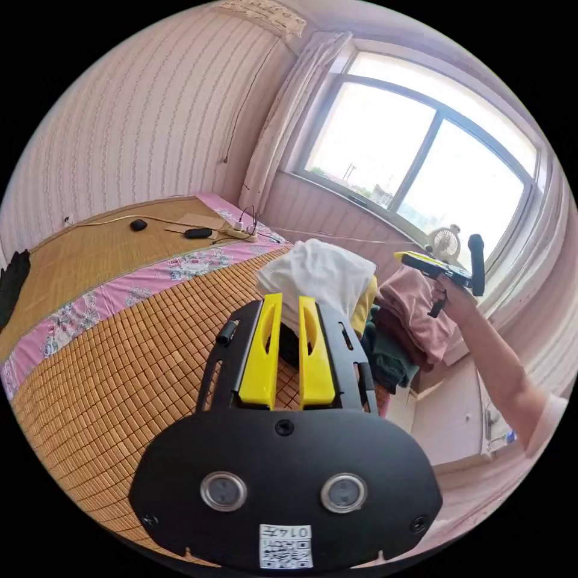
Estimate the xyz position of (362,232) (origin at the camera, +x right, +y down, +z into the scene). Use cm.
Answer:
(65.1, -57.4, 138.9)

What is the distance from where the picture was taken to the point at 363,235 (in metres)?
1.394

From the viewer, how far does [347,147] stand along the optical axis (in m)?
1.252

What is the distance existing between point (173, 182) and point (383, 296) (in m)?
1.755

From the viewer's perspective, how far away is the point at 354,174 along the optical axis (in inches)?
53.33

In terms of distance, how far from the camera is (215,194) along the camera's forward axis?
1482 mm

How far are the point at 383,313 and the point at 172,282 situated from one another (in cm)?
79.5

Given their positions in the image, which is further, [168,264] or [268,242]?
[268,242]

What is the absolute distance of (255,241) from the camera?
40.24 inches

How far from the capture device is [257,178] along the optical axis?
4.744ft

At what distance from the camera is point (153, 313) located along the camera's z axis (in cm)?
45.5

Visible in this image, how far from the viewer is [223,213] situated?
4.114 feet

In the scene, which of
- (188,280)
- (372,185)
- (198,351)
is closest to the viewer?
(198,351)

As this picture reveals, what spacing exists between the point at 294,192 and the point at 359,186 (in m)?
0.664

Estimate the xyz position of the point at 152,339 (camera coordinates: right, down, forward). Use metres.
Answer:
(-0.412, 0.131, 0.394)

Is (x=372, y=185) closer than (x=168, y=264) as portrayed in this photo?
No

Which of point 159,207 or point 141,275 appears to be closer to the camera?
point 141,275

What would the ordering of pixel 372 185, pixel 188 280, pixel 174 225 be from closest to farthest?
pixel 188 280, pixel 174 225, pixel 372 185

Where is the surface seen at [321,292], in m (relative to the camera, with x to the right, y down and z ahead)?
(0.072, -0.007, 0.395)

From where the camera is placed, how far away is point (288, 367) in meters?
0.490

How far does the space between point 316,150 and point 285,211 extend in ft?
2.580

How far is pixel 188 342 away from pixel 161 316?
0.460ft

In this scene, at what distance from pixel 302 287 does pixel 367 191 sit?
1578mm
